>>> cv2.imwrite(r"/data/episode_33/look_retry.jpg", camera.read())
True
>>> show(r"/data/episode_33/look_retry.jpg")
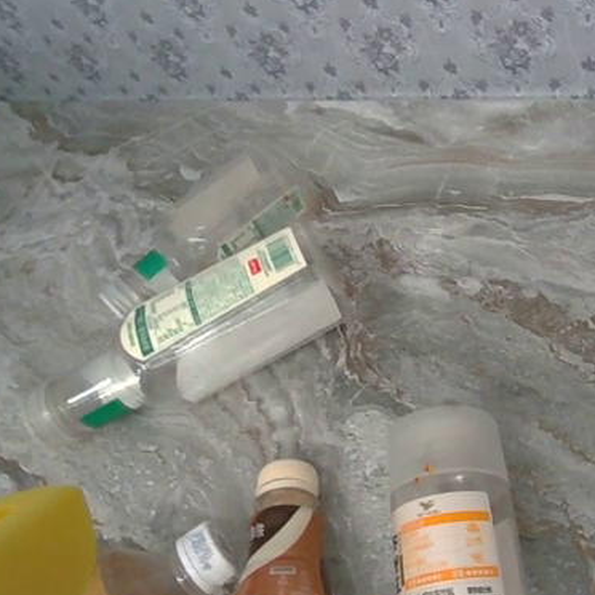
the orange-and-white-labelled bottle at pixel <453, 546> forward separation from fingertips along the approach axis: 12 centimetres
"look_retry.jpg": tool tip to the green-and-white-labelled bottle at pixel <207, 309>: 29 centimetres
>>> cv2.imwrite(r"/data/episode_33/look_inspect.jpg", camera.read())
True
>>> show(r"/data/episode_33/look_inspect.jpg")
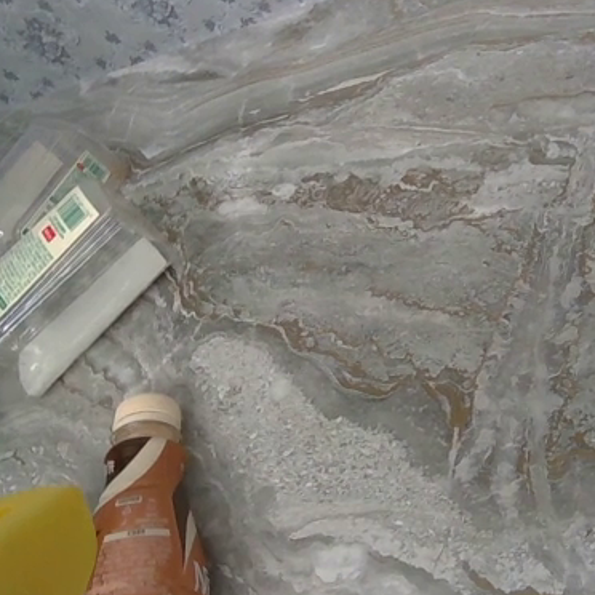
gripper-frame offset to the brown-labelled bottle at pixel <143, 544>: Left: 10 centimetres, down: 13 centimetres and forward: 11 centimetres
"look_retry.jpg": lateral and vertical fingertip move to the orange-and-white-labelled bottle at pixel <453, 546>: Right: 2 centimetres and down: 14 centimetres
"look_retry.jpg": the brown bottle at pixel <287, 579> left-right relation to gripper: Left
